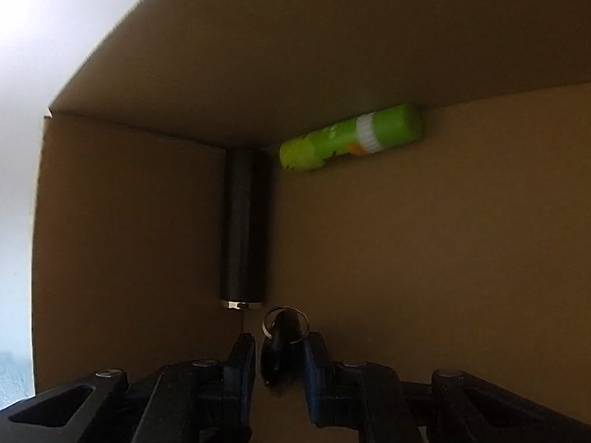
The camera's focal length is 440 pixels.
Query: From the camera's view, which side of the black cylinder at (245,227) should I push, right or left, to slide it toward the green tube?
Result: left
Query: If the black cylinder at (245,227) is nudged a bit to the left in the camera view, does the horizontal gap between it and the green tube shrink?
Result: no
